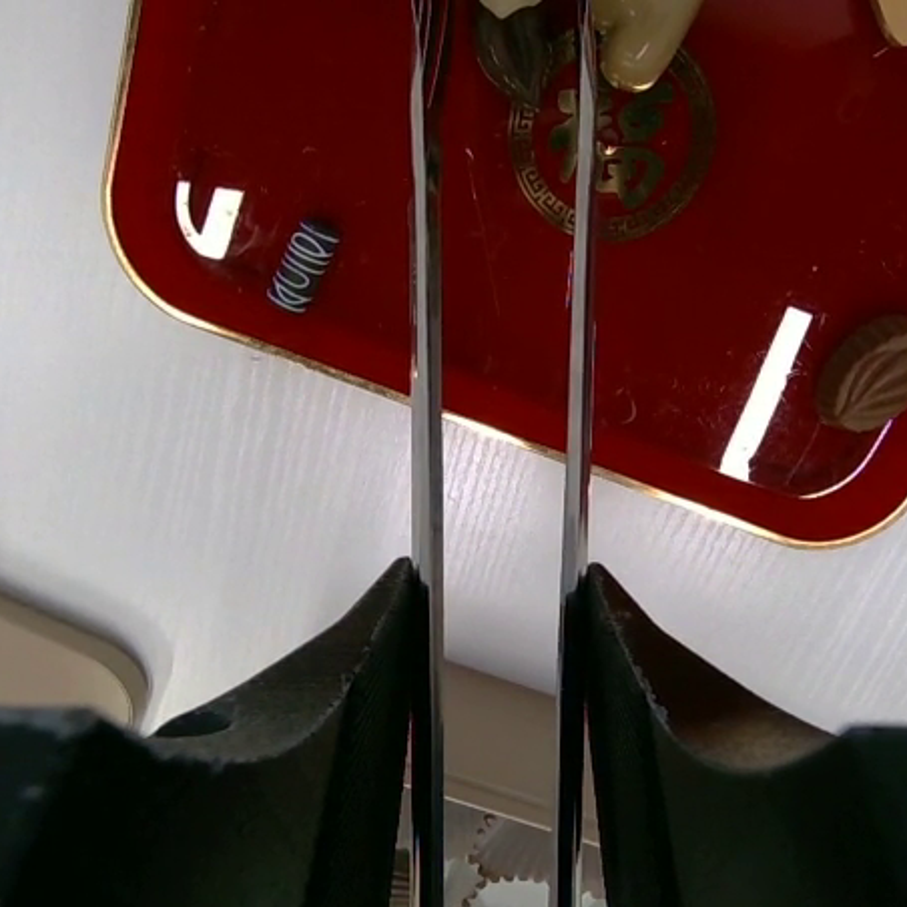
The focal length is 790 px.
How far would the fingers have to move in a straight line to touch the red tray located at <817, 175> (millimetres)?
roughly 145 mm
